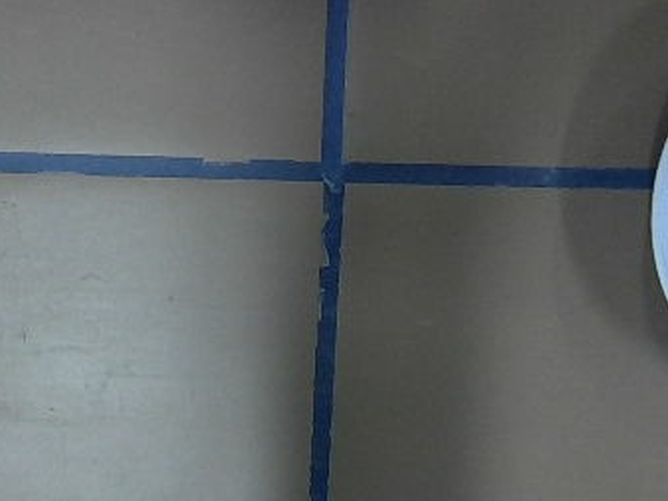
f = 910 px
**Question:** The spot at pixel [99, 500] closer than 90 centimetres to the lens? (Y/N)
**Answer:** Y.

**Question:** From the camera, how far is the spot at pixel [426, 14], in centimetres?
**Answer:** About 44.5 centimetres.

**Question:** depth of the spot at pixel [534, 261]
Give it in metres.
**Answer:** Roughly 0.467 metres.

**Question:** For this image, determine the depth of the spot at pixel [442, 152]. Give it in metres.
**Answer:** Its depth is about 0.455 metres.

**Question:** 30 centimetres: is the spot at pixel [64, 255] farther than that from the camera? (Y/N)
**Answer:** Y.

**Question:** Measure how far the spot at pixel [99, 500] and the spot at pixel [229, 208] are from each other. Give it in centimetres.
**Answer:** I get 16.6 centimetres.

